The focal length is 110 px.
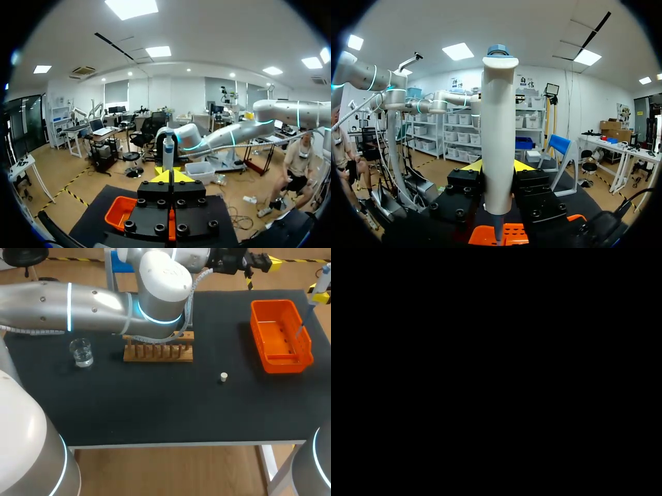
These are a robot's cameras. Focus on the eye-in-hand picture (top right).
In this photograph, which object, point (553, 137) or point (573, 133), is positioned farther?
point (573, 133)

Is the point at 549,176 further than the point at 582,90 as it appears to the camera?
No

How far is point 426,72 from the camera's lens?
2938 mm

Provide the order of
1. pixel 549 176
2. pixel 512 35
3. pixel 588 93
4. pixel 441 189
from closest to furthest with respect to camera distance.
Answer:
pixel 549 176 < pixel 441 189 < pixel 512 35 < pixel 588 93

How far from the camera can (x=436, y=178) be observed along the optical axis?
1.526 m

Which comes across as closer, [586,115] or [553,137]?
[553,137]

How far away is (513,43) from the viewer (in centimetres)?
177.0

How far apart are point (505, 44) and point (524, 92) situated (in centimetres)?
128.9

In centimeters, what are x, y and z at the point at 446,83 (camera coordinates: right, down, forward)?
(-163.5, -119.6, 303.4)

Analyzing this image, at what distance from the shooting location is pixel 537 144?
2568mm

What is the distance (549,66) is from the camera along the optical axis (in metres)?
2.509

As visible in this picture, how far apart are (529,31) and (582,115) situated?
2.563 metres

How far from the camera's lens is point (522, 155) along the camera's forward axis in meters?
1.040

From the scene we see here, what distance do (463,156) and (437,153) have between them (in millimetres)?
811

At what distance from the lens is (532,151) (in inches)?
37.25

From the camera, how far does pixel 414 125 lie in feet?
9.650

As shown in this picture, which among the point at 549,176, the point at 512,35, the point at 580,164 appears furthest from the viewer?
the point at 580,164

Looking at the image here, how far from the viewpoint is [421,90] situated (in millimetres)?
3033

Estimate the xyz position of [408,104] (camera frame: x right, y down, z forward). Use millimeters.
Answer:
(-818, -145, 728)

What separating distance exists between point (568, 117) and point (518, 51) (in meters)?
2.092

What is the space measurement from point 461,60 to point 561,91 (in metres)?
2.804

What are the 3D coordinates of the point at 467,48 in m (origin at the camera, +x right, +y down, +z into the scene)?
(-0.678, -1.558, 1.903)

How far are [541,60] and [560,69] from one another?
0.736 metres
